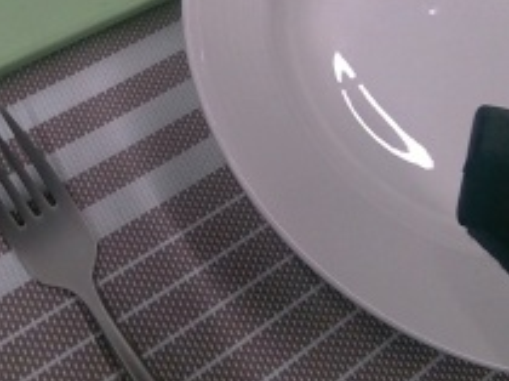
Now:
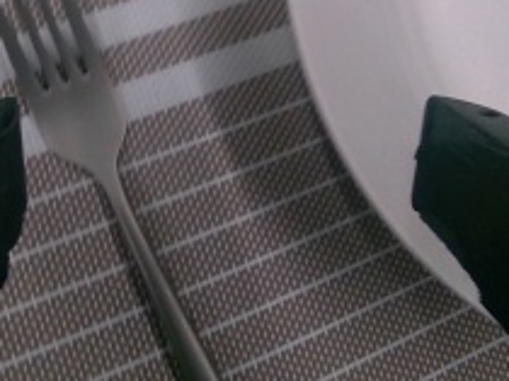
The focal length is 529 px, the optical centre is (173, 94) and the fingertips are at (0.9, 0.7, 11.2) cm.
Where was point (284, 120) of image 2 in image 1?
[235, 211]
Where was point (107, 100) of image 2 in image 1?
[77, 223]
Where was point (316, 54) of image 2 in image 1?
[235, 147]
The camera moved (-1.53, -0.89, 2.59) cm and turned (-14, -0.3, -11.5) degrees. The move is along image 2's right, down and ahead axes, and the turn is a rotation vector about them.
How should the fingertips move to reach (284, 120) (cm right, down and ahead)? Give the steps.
In image 1: (235, 211)
Lens distortion: small
Without the rotation = (235, 211) rotated by (14, 0.3, 11.5) degrees = (225, 91)
Shift in x = 225 - 284 = -59 px
Pixels from centre = 225 - 173 = 52 px
Depth = (focal length · move right - pixels from centre · move ahead) / shift = (529 · (-1.53) - 52 · 2.59) / (-59) = (-809.37 - 134.68) / (-59) = -944.05 / (-59) = 16.0 cm
Right of the camera = (x - centre x) · depth / focal length = (284 - 173) · 16.0 / 529 = 3.4 cm
Down from the camera = (y - centre y) · depth / focal length = (120 - 94) · 16.0 / 529 = 0.8 cm
From the fingertips = (right, down, depth) - fingertips = (3.4, 0.8, 16.0) - (0.9, 0.7, 11.2) = (2.5, 0.1, 4.8) cm
Would the fingertips close on that exact spot? no
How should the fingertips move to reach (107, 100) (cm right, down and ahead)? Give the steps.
In image 1: (77, 223)
Lens distortion: small
Without the rotation = (77, 223) rotated by (14, 0.3, 11.5) degrees = (72, 71)
Shift in x = 72 - 107 = -35 px
Pixels from centre = 72 - 173 = -101 px
Depth = (focal length · move right - pixels from centre · move ahead) / shift = (529 · (-1.53) - (-101) · 2.59) / (-35) = (-809.37 - (-261.59)) / (-35) = -547.78 / (-35) = 15.7 cm
Right of the camera = (x - centre x) · depth / focal length = (107 - 173) · 15.7 / 529 = -2.0 cm
Down from the camera = (y - centre y) · depth / focal length = (100 - 94) · 15.7 / 529 = 0.2 cm
From the fingertips = (right, down, depth) - fingertips = (-2.0, 0.2, 15.7) - (0.9, 0.7, 11.2) = (-2.9, -0.5, 4.5) cm
Would the fingertips close on that exact spot? no
